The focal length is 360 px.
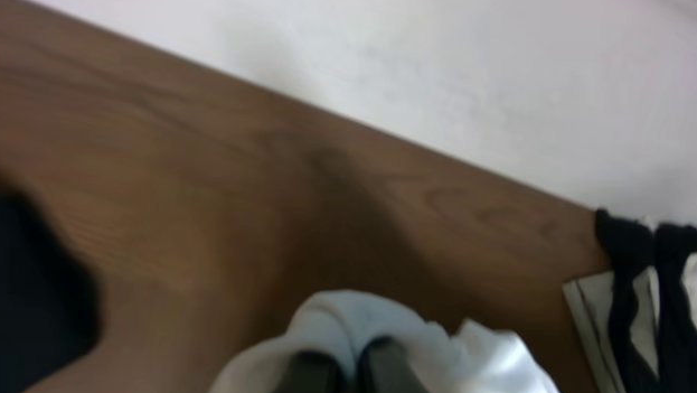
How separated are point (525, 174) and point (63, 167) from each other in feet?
2.35

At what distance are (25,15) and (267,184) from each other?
1.425 feet

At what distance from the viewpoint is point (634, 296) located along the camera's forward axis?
624 millimetres

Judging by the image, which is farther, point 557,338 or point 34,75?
point 557,338

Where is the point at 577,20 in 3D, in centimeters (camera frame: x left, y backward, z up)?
(-26.7, -42.0, 20.5)

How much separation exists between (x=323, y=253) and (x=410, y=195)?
0.599ft

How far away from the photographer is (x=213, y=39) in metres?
0.55

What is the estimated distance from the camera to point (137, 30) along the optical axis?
56.0cm

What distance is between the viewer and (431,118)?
59.1cm

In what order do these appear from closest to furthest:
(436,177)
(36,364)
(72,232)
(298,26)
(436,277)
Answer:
(36,364), (72,232), (298,26), (436,277), (436,177)

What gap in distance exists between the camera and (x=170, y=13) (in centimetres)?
52.2

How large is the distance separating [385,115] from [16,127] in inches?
20.10

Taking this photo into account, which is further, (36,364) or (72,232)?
(72,232)

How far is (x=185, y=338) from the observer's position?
0.42 m

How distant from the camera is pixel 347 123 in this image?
628mm

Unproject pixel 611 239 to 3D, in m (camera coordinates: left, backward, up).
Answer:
(-0.502, -0.686, -0.081)

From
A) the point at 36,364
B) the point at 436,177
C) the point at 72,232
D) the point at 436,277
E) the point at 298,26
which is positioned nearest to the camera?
the point at 36,364

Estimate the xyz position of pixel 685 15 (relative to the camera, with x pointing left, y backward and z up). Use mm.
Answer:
(-370, -397, 199)

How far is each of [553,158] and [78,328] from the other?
0.70 m

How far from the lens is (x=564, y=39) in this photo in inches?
17.38

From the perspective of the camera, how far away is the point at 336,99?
1.966 feet

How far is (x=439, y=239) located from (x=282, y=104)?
33.8cm
